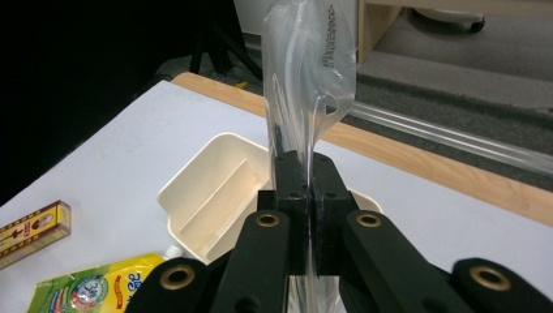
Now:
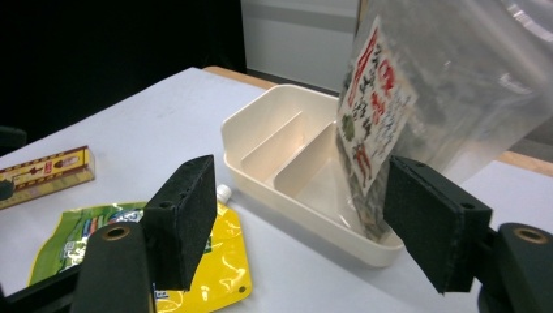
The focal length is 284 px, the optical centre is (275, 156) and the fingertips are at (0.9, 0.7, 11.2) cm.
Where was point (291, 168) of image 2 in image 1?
[225, 238]
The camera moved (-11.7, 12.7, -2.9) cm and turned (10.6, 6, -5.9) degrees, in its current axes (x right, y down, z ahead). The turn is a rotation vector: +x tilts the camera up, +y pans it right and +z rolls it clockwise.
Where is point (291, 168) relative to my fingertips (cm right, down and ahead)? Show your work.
Same point in image 1: (225, 238)
Lens distortion: small
Without the rotation = (225, 238) rotated by (-10.6, -6, 5.9) degrees = (177, 294)
Parallax in y = 294 - 168 = 126 px
Pixels from centre = 294 - 156 = 138 px
Depth = (focal length * move down - pixels from centre * move ahead) / parallax = (284 * 12.7 - 138 * (-2.9)) / 126 = (3606.8 - (-400.2)) / 126 = 4007 / 126 = 31.8 cm
Right of the camera = (x - centre x) * depth / focal length = (291 - 275) * 31.8 / 284 = 1.8 cm
Down from the camera = (y - centre y) * depth / focal length = (168 - 156) * 31.8 / 284 = 1.3 cm
From the fingertips = (right, down, depth) - fingertips = (1.8, 1.3, 31.8) - (0.9, 0.7, 11.2) = (0.9, 0.6, 20.6) cm
Would closing now pinch that exact spot? no
